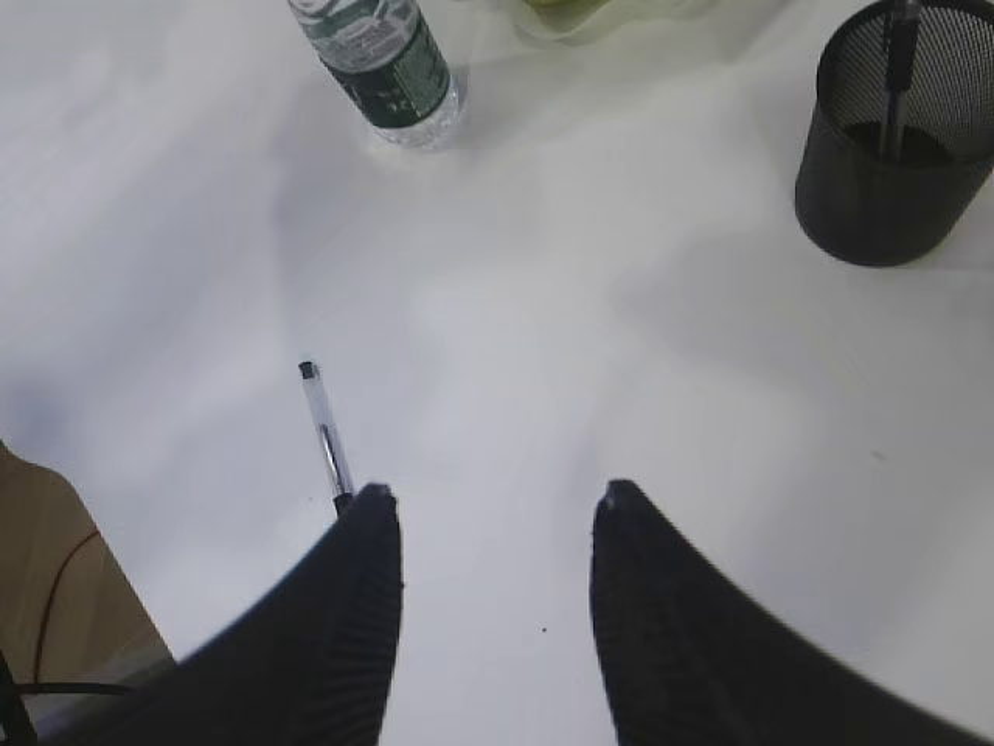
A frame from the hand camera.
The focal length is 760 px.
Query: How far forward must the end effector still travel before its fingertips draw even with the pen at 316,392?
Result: 30.3 cm
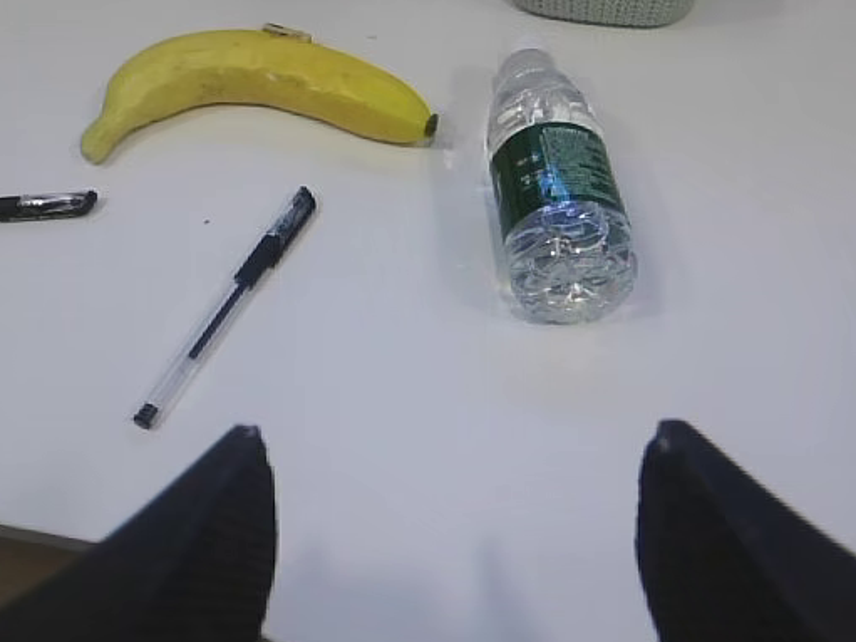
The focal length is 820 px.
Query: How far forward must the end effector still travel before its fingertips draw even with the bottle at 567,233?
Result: 23.5 cm
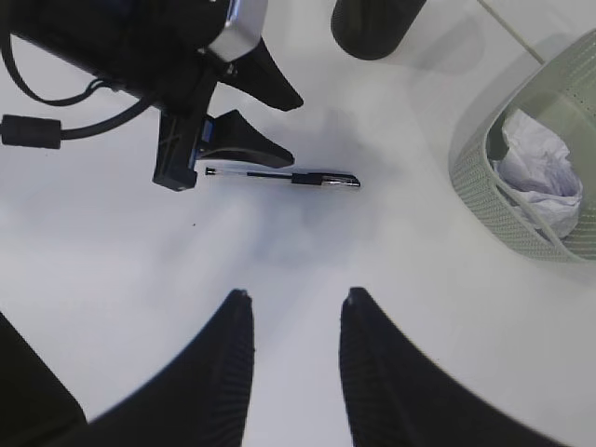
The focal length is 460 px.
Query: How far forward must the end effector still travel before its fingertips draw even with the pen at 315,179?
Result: 31.9 cm
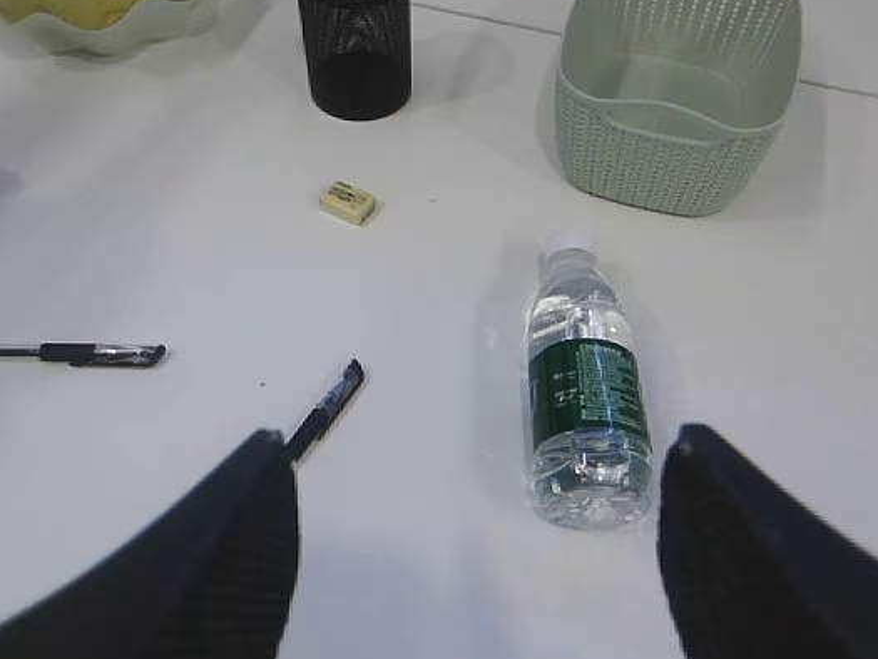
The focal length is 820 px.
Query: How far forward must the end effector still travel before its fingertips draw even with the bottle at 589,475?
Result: 21.6 cm
